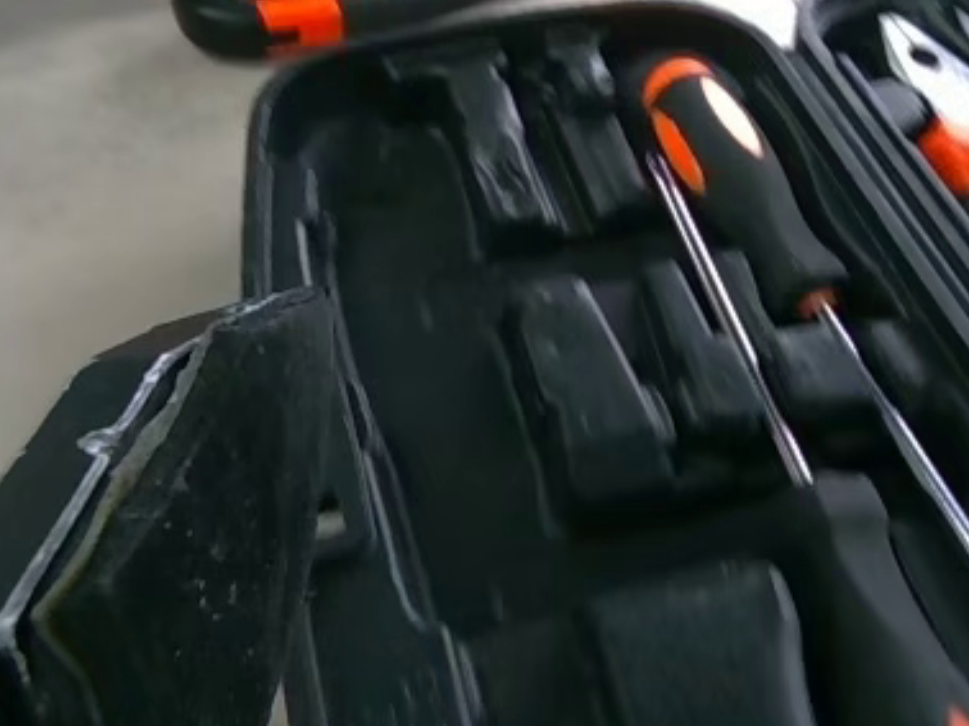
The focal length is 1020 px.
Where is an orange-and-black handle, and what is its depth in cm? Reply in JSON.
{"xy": [719, 152], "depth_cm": 24.8}
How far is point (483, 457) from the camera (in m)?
0.21
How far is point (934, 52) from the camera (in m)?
0.28
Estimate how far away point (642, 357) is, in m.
0.21
